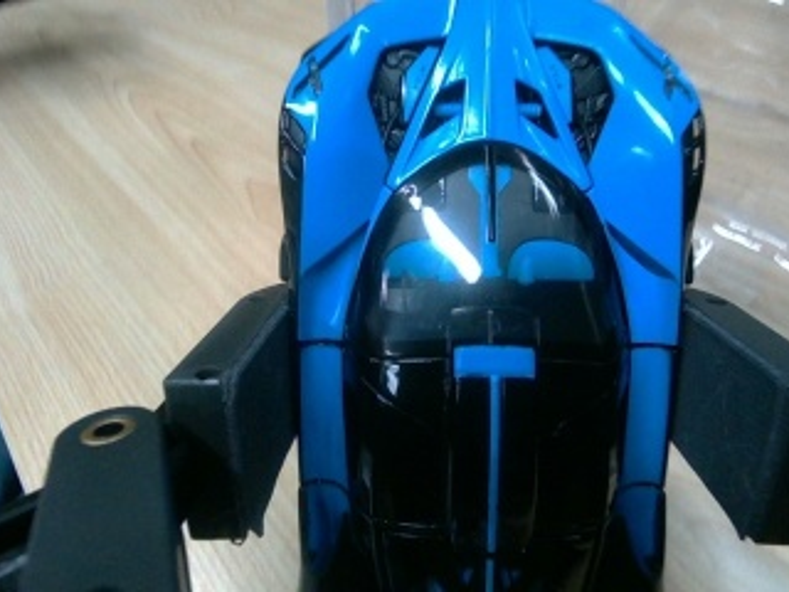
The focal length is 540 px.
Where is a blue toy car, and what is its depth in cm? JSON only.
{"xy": [491, 127], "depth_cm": 7.6}
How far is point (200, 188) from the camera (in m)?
0.258
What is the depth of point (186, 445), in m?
0.065
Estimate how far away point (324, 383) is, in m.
0.078
